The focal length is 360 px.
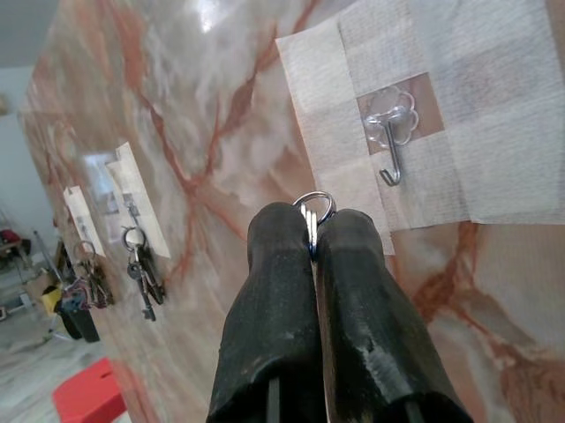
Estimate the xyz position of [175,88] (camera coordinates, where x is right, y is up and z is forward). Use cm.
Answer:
(-7.5, 8.6, 24.7)

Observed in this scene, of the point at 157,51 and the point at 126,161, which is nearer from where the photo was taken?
the point at 157,51

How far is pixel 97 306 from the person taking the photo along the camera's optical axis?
1.779 ft

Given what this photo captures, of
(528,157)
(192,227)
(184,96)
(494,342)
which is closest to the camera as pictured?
(528,157)

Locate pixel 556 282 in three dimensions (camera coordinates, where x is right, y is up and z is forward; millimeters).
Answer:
(91, -24, 118)

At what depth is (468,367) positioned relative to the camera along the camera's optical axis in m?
0.150

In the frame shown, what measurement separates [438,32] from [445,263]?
0.283 feet

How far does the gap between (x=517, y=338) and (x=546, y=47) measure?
10.1 centimetres

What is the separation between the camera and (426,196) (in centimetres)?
14.0

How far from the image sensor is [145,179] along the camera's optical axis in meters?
0.328

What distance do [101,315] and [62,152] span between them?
0.306 metres

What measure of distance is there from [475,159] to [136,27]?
253 millimetres

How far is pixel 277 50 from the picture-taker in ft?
0.562

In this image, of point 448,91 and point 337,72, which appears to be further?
point 337,72

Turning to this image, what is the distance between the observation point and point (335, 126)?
161 millimetres

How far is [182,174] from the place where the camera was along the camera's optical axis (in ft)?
0.902

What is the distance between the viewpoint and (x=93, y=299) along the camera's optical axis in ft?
1.771
